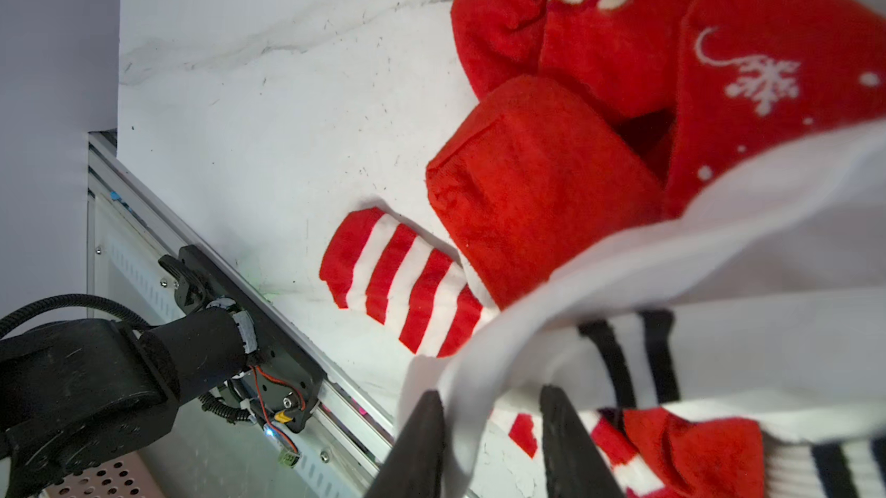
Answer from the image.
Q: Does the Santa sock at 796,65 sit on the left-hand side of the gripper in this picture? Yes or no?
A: No.
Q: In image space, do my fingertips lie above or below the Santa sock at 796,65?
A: Below.
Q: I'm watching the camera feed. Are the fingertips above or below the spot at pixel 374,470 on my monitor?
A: Above.
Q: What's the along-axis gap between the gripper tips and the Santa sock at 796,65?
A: 5.3 centimeters forward.
